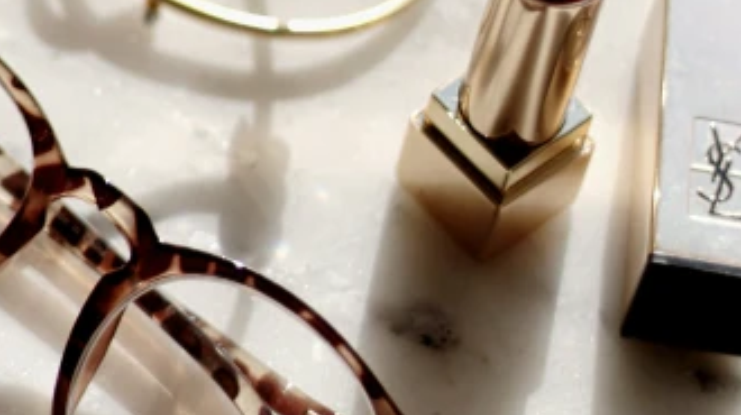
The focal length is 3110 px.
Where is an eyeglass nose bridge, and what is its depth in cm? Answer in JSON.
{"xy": [115, 211], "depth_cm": 47.5}
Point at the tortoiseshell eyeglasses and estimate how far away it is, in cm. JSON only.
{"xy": [124, 380], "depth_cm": 47.4}
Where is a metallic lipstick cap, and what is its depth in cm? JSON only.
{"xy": [717, 164], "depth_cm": 47.0}
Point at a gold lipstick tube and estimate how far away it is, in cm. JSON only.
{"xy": [508, 120], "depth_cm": 47.1}
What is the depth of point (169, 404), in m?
0.472
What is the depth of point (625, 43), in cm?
50.9
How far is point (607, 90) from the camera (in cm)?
50.3
